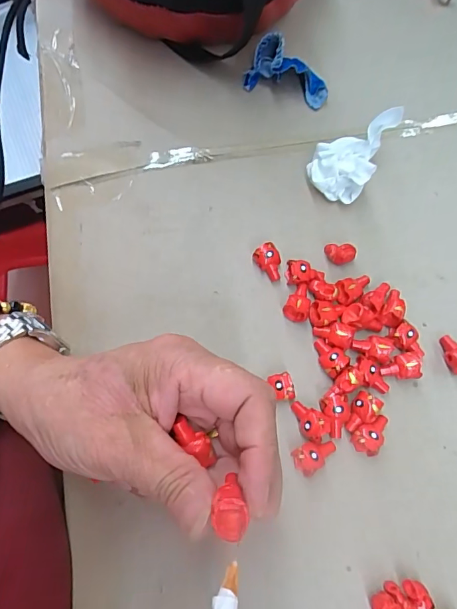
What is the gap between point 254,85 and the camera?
37.0 cm

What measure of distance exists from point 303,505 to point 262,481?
106mm

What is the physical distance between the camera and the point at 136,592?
226 mm

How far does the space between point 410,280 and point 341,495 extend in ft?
0.495

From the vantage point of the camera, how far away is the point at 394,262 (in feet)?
0.987

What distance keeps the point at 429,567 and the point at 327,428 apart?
0.091 meters

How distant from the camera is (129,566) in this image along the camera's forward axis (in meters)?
0.232

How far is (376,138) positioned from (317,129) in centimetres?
5.3

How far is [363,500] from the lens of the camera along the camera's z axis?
24.6 centimetres

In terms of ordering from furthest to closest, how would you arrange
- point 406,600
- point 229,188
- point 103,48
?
1. point 103,48
2. point 229,188
3. point 406,600

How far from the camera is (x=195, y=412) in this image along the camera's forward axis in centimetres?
18.2

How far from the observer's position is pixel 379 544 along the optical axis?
9.31 inches

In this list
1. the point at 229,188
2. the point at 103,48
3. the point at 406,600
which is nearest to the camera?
the point at 406,600

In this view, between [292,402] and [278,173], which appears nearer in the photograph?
[292,402]

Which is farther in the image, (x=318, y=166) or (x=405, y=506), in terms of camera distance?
(x=318, y=166)

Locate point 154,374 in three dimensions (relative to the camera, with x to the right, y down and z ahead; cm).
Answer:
(-3.1, 2.9, 17.5)

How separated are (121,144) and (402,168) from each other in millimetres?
223

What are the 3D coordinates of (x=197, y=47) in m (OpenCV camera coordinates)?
(-0.028, -0.233, 0.392)

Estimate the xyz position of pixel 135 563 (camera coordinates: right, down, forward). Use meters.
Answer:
(-0.052, 0.145, 0.232)

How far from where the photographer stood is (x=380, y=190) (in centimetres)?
32.5

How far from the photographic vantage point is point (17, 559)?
21.5 cm

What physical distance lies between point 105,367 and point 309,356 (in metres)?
0.143

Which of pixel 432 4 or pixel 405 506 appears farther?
pixel 432 4
